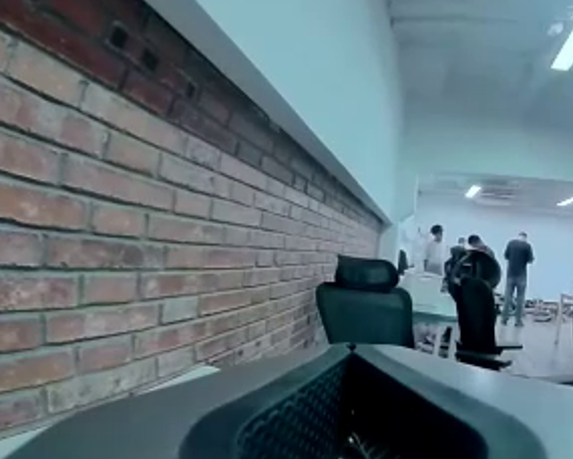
The camera sees point (196, 25) at a depth of 0.45m.
Point (159, 69) lies at roughly 0.52m from the camera.
Between point (123, 129) and point (389, 192), the object deeper in the scene is point (389, 192).
The nearer to the camera, of point (569, 81) and point (306, 315), is point (306, 315).
Measured in 3D, the distance from point (196, 25) to point (487, 343) is 1.63m.
Point (487, 343) is at a depth of 1.23m.
